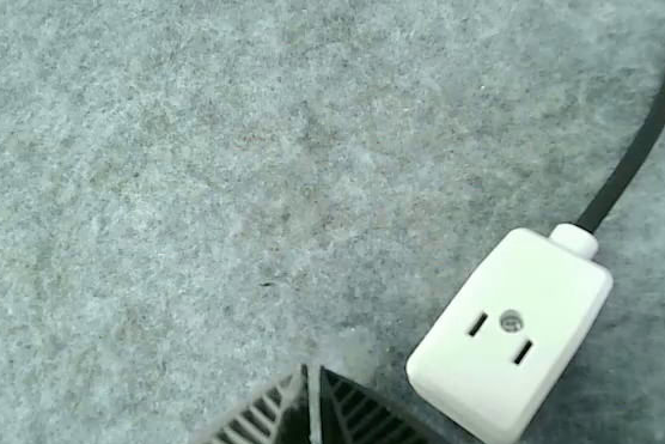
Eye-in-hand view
How long would the plug @ 495,352 be if I held it up to a ruler?
Estimated 5.7 centimeters.

I'd like to know the width of the plug @ 495,352.
I'd say 2.9 centimeters.

